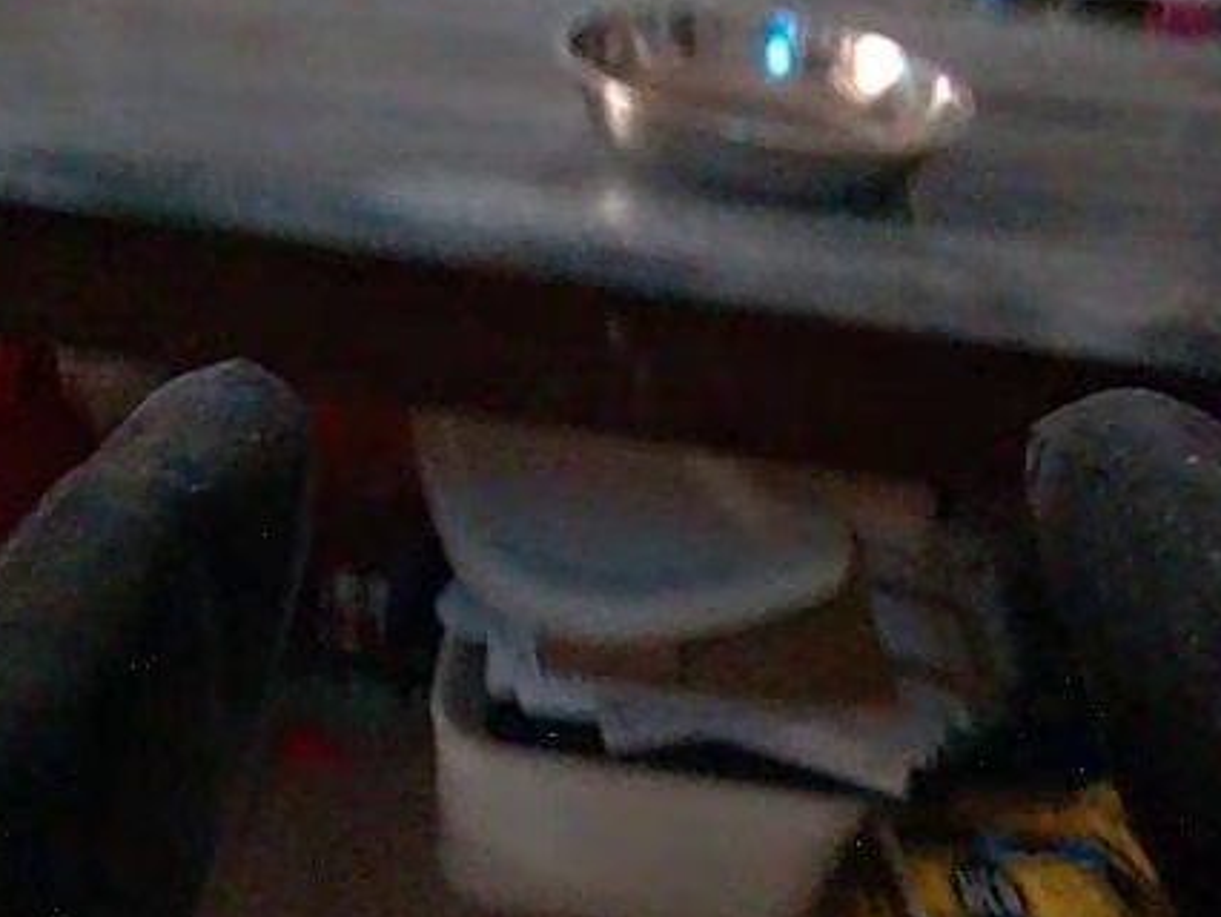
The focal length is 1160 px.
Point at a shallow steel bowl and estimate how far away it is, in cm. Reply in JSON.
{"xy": [775, 104], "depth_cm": 41.8}
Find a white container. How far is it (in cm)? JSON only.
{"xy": [603, 866], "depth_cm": 87.5}
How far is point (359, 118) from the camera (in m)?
0.387
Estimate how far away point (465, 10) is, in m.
0.505
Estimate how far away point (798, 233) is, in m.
0.348
